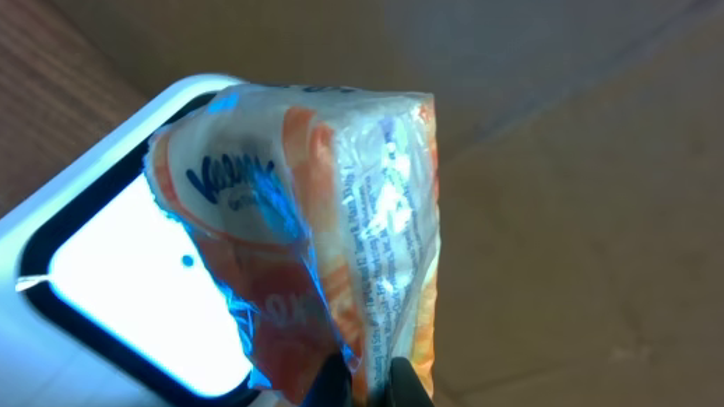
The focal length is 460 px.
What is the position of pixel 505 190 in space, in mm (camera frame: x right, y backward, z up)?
(65, -204, 6)

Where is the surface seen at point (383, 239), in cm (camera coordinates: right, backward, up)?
(0.4, -8.2, -0.7)

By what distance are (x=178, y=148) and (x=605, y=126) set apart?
155mm

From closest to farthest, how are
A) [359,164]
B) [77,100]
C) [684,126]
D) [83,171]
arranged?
[359,164], [83,171], [684,126], [77,100]

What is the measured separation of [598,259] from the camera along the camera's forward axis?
20.5 centimetres

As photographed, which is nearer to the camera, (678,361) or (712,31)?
(712,31)

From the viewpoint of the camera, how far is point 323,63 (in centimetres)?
20.3

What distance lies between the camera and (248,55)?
0.215 meters

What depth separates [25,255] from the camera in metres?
0.112

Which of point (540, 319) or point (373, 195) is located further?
point (540, 319)

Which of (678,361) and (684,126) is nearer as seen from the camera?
(684,126)

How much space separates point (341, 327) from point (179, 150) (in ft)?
0.150

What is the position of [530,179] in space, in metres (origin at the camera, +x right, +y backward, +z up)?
(0.074, -0.196, 0.010)

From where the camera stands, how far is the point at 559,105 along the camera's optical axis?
0.571 ft

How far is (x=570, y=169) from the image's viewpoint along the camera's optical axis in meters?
0.187

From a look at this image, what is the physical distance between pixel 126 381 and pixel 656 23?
19.2 cm

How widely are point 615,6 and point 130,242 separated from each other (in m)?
0.168

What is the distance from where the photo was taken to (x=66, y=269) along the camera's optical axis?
0.378ft

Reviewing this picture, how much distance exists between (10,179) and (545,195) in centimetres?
21.6

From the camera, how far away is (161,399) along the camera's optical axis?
0.118 metres

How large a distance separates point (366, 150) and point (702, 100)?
0.471 ft

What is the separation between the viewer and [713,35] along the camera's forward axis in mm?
143

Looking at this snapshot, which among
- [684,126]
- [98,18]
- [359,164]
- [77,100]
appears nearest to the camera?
[359,164]
